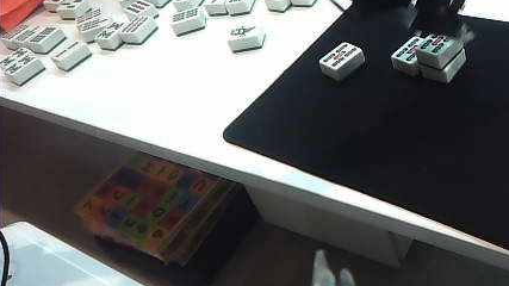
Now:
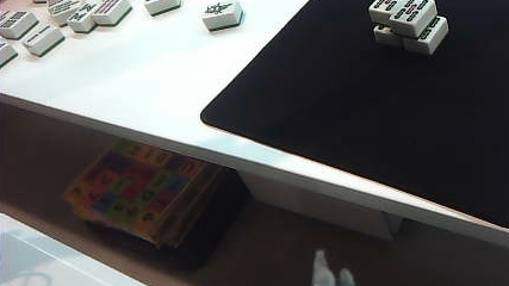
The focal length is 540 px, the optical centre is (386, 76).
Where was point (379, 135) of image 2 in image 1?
[397, 159]
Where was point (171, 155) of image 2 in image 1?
[183, 172]
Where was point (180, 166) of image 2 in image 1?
[191, 184]
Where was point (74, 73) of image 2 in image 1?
[100, 88]
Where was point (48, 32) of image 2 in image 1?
[76, 48]
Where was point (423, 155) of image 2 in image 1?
[440, 180]
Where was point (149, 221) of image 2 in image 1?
[159, 237]
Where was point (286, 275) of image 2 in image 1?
out of view
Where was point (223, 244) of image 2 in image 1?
[230, 264]
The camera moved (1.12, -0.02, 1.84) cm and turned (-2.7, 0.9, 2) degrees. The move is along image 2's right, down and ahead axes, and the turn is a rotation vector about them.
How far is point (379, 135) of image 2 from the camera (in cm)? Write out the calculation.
Match in image 1: (397, 159)
Lens distortion: small
With the camera's turn undone = (397, 159) rotated by (2.7, -0.9, -2) degrees = (391, 133)
Disparity in x = 391 - 379 = 12 px
Pixels from centre = 391 - 386 = 5 px
Depth = (focal length × move right - pixels from centre × move ahead) / disparity = (540 × 1.12 - 5 × 1.84) / 12 = (604.8 - 9.2) / 12 = 595.6 / 12 = 49.6 cm
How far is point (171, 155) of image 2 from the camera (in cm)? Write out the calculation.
Match in image 1: (183, 172)
Lens distortion: small
With the camera's turn undone = (183, 172) rotated by (2.7, -0.9, -2) degrees = (178, 154)
Disparity in x = 178 - 171 = 7 px, too small to triangulate
Estimated depth ≈ 137.1 cm
